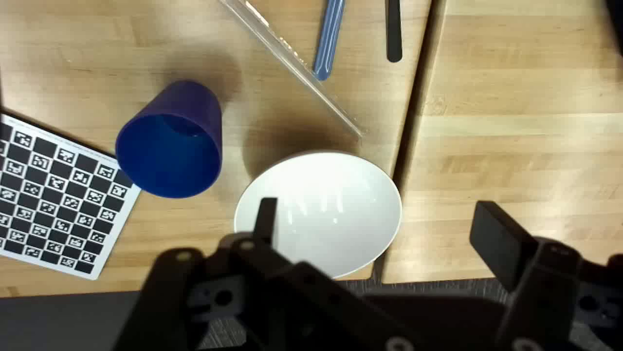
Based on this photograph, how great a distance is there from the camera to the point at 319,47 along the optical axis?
33.6 centimetres

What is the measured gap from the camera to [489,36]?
354 mm

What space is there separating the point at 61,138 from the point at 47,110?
29 mm

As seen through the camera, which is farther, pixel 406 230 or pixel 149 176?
pixel 406 230

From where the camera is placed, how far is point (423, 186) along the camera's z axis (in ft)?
1.498

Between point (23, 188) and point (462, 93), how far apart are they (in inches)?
19.12

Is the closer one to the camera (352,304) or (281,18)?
(352,304)

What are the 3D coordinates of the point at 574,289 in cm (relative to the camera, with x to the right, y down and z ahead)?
(6.6, 2.9, 9.1)

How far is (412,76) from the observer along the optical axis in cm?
36.9

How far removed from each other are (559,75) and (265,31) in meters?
0.316

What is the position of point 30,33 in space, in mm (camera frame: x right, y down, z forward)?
(-243, -123, 308)

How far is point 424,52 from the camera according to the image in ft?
1.197

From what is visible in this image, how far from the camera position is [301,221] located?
436mm

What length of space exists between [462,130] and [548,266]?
33.9 cm

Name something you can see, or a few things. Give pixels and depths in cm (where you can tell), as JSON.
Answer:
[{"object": "clear thin stick", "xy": [291, 61]}, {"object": "blue cup", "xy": [170, 146], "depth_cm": 34.9}, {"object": "white bowl", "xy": [324, 209], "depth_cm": 43.2}]

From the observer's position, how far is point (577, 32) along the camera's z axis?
0.361 metres

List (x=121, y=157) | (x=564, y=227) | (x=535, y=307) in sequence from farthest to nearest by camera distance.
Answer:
1. (x=564, y=227)
2. (x=121, y=157)
3. (x=535, y=307)

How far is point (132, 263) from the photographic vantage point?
0.477 m
